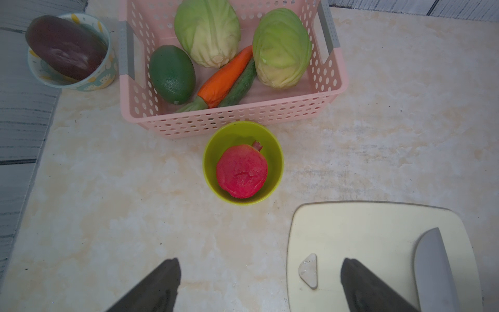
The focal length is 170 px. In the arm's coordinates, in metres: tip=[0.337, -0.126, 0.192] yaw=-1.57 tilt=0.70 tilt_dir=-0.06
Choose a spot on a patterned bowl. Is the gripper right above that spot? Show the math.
Patterned bowl: pixel (101, 78)
Spot straight below the gripper: (247, 226)
Gap right in the picture ≈ -0.227 m
Gap up in the picture ≈ 0.206 m
Picture right, in the arm's axes = (cos(yaw), sin(yaw)) = (cos(-1.57), sin(-1.57)) = (0.001, -1.000)
Picture up, in the arm's axes = (-sin(yaw), cos(yaw)) = (1.000, 0.001)
Move = gap right · picture right + gap up · picture up = -0.227 · (0.001, -1.000) + 0.206 · (1.000, 0.001) = (0.206, 0.227) m
New position = tip + move = (0.337, -0.126) + (0.206, 0.227) = (0.543, 0.101) m
Length of the move = √(0.206² + 0.227²) = 0.307 m
Lined up (within 0.02 m)? 0.307 ≥ 0.02, so no
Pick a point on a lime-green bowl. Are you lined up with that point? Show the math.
Lime-green bowl: pixel (240, 132)
Spot straight below the gripper: (247, 226)
Gap right in the picture ≈ -0.013 m
Gap up in the picture ≈ 0.127 m
Picture right, in the arm's axes = (cos(yaw), sin(yaw)) = (cos(-1.57), sin(-1.57)) = (0.001, -1.000)
Picture up, in the arm's axes = (-sin(yaw), cos(yaw)) = (1.000, 0.001)
Move = gap right · picture right + gap up · picture up = -0.013 · (0.001, -1.000) + 0.127 · (1.000, 0.001) = (0.127, 0.013) m
New position = tip + move = (0.337, -0.126) + (0.127, 0.013) = (0.464, -0.113) m
Length of the move = √(0.127² + 0.013²) = 0.128 m
Lined up (within 0.02 m)? 0.128 ≥ 0.02, so no
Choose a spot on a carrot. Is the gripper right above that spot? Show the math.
Carrot: pixel (212, 92)
Spot straight below the gripper: (247, 226)
Gap right in the picture ≈ -0.058 m
Gap up in the picture ≈ 0.188 m
Picture right, in the arm's axes = (cos(yaw), sin(yaw)) = (cos(-1.57), sin(-1.57)) = (0.001, -1.000)
Picture up, in the arm's axes = (-sin(yaw), cos(yaw)) = (1.000, 0.001)
Move = gap right · picture right + gap up · picture up = -0.058 · (0.001, -1.000) + 0.188 · (1.000, 0.001) = (0.188, 0.058) m
New position = tip + move = (0.337, -0.126) + (0.188, 0.058) = (0.525, -0.068) m
Length of the move = √(0.188² + 0.058²) = 0.197 m
Lined up (within 0.02 m)? 0.197 ≥ 0.02, so no
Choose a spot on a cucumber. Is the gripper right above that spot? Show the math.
Cucumber: pixel (243, 83)
Spot straight below the gripper: (247, 226)
Gap right in the picture ≈ -0.010 m
Gap up in the picture ≈ 0.212 m
Picture right, in the arm's axes = (cos(yaw), sin(yaw)) = (cos(-1.57), sin(-1.57)) = (0.001, -1.000)
Picture up, in the arm's axes = (-sin(yaw), cos(yaw)) = (1.000, 0.001)
Move = gap right · picture right + gap up · picture up = -0.010 · (0.001, -1.000) + 0.212 · (1.000, 0.001) = (0.212, 0.010) m
New position = tip + move = (0.337, -0.126) + (0.212, 0.010) = (0.549, -0.116) m
Length of the move = √(0.212² + 0.010²) = 0.212 m
Lined up (within 0.02 m)? 0.212 ≥ 0.02, so no
